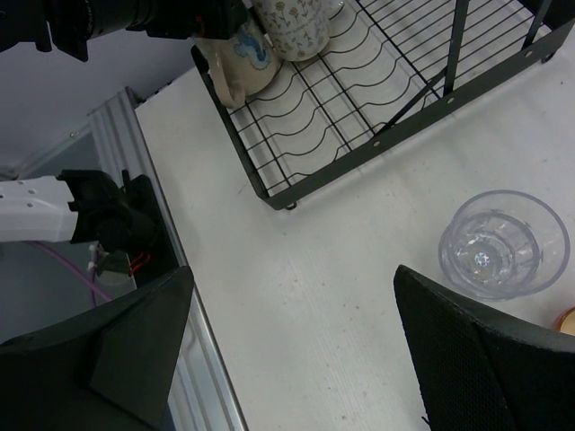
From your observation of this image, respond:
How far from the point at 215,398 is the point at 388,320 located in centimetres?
23.4

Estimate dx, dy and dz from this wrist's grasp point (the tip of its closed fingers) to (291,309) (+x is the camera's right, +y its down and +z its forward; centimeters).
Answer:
(-0.2, 9.2, 29.0)

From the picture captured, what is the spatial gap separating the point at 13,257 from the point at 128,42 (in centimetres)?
42.3

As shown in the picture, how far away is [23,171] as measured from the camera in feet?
2.21

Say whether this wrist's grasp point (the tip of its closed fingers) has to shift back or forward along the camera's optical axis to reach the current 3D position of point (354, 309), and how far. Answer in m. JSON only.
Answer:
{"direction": "forward", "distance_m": 0.268}

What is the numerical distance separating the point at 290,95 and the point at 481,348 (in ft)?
1.56

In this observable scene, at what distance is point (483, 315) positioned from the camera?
0.09 m

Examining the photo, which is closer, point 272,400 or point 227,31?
point 227,31

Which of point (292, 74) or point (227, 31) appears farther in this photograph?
point (292, 74)

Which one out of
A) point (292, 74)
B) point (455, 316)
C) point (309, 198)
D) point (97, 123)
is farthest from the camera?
point (97, 123)

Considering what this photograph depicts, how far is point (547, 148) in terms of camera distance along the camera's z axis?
15.61 inches

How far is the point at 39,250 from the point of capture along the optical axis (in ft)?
1.97

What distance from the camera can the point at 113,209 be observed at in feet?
1.36

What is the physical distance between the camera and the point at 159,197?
1.776 feet

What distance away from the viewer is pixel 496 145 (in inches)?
16.33

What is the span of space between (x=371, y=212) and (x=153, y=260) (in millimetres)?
312

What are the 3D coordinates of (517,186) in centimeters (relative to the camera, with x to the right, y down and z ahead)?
(25.2, -3.9, 39.6)

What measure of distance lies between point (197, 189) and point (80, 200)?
167mm

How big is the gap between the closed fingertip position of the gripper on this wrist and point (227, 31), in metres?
0.29

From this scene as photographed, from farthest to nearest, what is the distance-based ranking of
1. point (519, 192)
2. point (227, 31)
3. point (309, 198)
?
point (309, 198) > point (519, 192) > point (227, 31)

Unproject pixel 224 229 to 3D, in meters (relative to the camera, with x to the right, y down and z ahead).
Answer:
(-0.099, 0.012, 0.498)

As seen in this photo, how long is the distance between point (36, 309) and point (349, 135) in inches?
22.25

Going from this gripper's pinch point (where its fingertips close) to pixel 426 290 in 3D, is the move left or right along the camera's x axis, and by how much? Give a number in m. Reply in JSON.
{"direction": "right", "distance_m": 0.042}

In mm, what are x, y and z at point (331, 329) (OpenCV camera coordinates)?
(43, 129, 419)

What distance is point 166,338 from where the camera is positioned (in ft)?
0.38

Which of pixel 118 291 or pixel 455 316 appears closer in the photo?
pixel 455 316

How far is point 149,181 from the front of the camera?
55.1 centimetres
